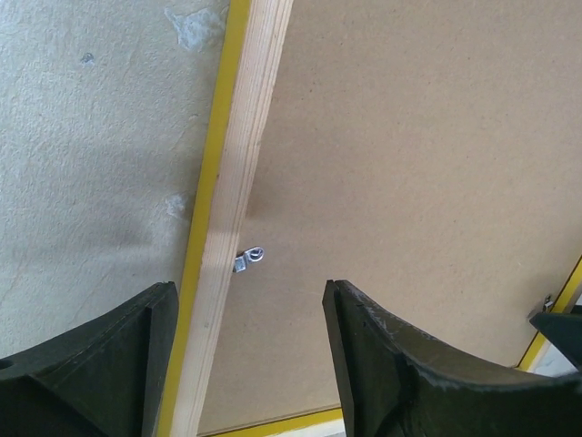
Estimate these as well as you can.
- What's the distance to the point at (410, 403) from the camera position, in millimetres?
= 69
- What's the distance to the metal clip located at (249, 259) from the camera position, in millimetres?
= 182
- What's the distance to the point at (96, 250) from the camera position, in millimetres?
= 155
